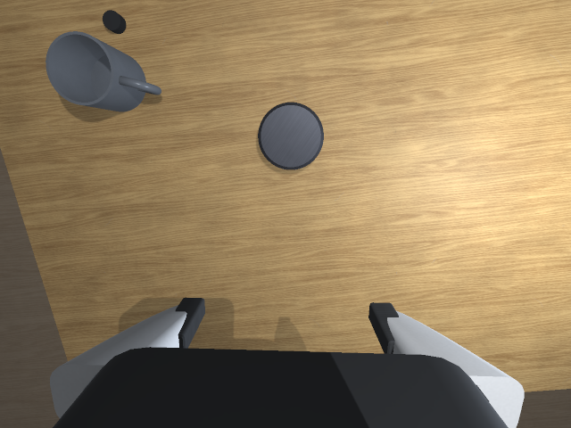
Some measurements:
What's the sideways correction so the jaws line up with the mug? A rough figure will do.

Roughly 10 inches left for the mug.

From where the fingers are now, what move reaches the can? Give all three directions. A rough figure will do.

0 inches right, 3 inches up and 12 inches forward, relative to the hand.

Moving forward 23 inches along where it's aimed, does the hand stay short of the mug?

no

